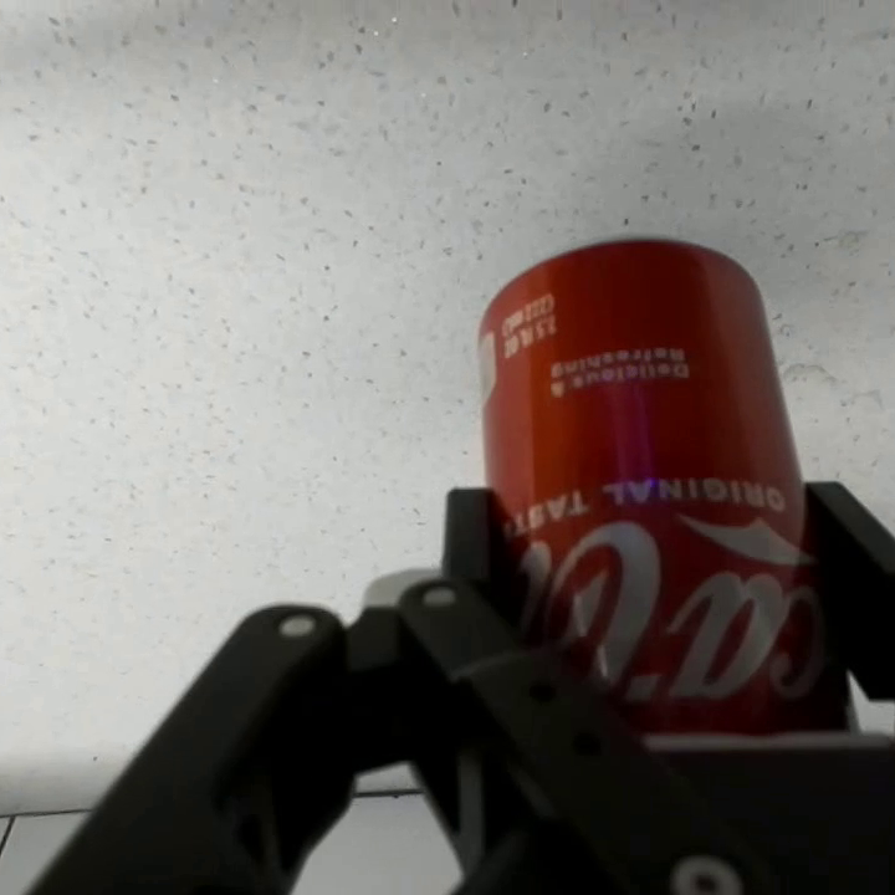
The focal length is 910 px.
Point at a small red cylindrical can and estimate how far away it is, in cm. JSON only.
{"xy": [645, 480], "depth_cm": 14.3}
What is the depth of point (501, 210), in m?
0.32
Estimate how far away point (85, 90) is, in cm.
29.3
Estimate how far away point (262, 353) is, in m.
0.36
